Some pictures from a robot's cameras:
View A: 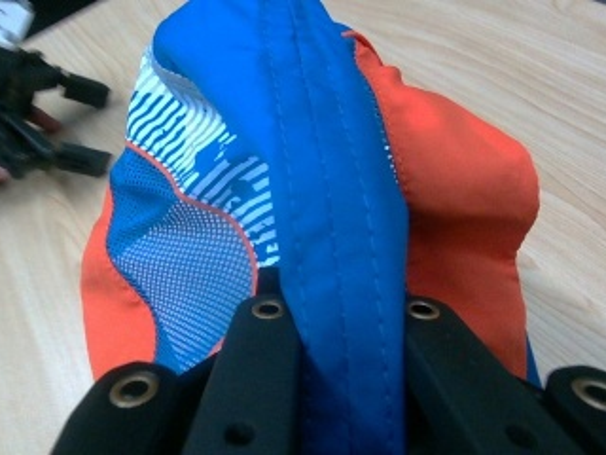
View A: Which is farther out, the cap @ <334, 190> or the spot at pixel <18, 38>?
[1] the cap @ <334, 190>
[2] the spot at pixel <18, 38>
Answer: 2
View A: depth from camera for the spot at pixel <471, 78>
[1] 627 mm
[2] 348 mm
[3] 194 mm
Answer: 2
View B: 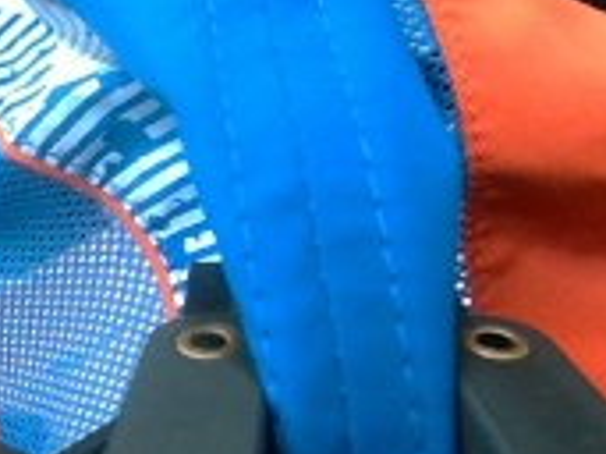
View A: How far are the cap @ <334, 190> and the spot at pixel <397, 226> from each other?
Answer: 14 mm
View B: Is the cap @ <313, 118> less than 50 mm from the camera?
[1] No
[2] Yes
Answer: 1
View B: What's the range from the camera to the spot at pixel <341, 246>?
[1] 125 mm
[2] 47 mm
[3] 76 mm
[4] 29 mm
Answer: 3
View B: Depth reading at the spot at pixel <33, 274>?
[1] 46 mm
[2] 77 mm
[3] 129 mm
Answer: 3
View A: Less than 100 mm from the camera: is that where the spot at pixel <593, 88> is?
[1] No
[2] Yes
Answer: 1
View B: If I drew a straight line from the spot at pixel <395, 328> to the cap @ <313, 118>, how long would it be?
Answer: 23 mm
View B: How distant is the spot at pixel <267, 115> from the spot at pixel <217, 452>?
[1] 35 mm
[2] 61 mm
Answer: 1
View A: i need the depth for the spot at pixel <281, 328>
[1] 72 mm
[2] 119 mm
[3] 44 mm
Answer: 1
